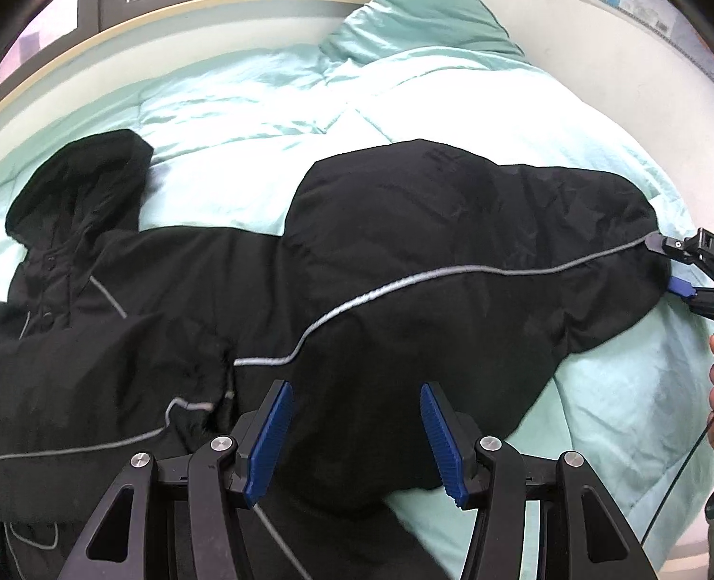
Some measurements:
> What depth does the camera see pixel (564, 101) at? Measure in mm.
Around 267mm.
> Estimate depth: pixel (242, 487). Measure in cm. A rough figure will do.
Around 6cm.
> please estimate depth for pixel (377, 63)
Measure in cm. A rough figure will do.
Around 42cm.
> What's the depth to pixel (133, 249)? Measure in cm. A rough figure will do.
Around 22cm.
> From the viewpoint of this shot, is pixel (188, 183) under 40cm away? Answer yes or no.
Yes.
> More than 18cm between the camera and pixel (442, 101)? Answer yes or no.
Yes.
